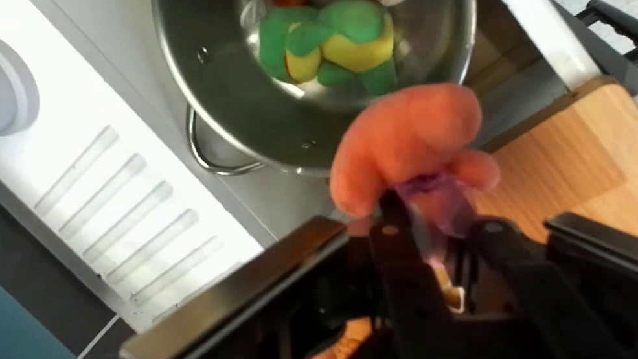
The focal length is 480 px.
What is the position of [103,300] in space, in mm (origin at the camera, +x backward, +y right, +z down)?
(-287, -125, 70)

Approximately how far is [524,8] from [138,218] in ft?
0.658

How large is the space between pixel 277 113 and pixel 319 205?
0.062m

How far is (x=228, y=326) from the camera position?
0.298 ft

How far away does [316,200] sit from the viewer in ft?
0.861

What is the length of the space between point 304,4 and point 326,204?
106 millimetres

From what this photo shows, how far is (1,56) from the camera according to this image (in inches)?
8.54

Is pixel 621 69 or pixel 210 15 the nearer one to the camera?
pixel 621 69

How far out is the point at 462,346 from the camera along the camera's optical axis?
3.09 inches

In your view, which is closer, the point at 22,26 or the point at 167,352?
the point at 167,352

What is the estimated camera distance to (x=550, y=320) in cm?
8.3

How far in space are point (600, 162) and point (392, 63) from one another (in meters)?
0.096

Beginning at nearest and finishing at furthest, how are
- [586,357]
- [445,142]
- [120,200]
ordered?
[586,357], [445,142], [120,200]

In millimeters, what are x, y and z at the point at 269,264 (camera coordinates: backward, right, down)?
(-111, -11, 19)

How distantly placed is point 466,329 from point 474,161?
0.067m

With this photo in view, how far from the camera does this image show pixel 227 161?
0.762 feet

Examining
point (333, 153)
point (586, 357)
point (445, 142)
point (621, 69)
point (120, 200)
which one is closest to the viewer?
point (586, 357)

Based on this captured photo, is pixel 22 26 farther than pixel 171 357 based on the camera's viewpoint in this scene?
Yes

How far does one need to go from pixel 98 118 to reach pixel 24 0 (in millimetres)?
57

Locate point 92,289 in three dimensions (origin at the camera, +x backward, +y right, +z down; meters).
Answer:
(-0.286, -0.131, 0.064)

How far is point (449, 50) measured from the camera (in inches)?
7.44

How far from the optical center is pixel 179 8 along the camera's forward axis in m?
0.203

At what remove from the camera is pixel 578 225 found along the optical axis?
122 mm
